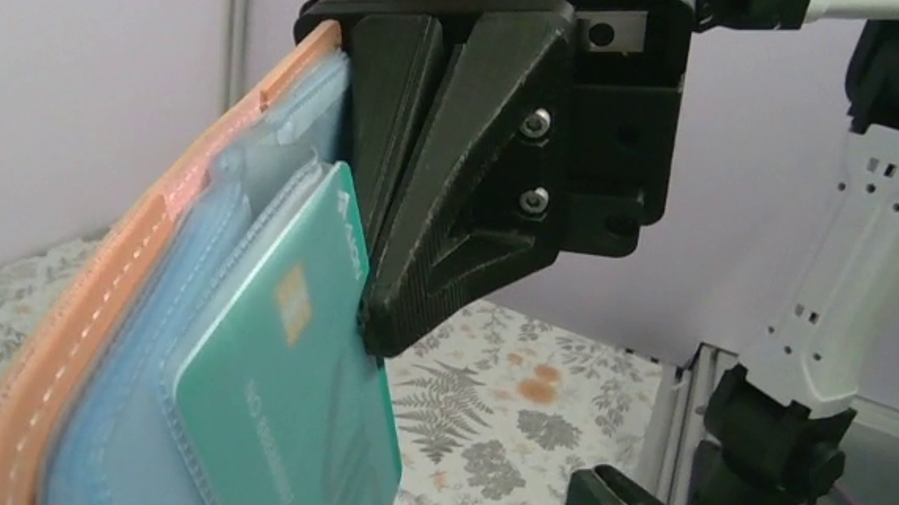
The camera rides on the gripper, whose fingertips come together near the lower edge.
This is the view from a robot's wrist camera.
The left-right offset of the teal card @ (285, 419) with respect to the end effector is 1.1 centimeters left.
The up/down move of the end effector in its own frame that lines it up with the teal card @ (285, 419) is 1.2 centimeters up.
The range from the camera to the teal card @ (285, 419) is 9.3 centimeters.
